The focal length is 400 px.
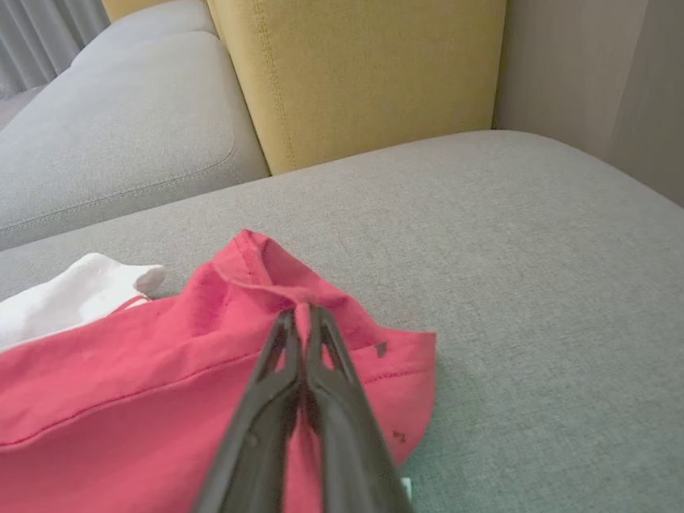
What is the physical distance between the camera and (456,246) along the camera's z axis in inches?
10.99

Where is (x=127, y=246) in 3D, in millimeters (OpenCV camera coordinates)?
(-185, -9, 328)

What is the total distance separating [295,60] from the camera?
1.482 ft

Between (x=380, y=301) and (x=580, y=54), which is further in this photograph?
(x=580, y=54)

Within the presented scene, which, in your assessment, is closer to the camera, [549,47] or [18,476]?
[18,476]

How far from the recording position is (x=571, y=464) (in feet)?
0.552

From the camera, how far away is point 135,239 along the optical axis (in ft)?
1.105

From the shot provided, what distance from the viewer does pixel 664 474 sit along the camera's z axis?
0.163 m

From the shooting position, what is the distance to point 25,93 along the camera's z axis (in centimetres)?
292.6

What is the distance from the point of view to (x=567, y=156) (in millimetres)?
384

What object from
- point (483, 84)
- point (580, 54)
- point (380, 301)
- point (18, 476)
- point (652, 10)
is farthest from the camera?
point (483, 84)

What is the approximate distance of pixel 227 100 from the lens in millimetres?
751

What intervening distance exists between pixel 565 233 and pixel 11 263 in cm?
46.1

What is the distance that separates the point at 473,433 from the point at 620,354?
3.49 inches

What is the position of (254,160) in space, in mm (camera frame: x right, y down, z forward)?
(-134, -145, 607)

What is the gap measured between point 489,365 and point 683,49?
1.286 feet

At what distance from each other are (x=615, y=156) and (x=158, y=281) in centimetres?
46.8

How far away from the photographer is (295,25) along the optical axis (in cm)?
43.1

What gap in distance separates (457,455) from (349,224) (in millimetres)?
184

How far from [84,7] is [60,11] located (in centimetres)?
17.5

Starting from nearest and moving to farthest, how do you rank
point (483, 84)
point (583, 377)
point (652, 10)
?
1. point (583, 377)
2. point (652, 10)
3. point (483, 84)

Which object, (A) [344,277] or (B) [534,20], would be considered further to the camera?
(B) [534,20]

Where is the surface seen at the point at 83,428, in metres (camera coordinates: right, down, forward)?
(-0.103, 0.069, 0.143)
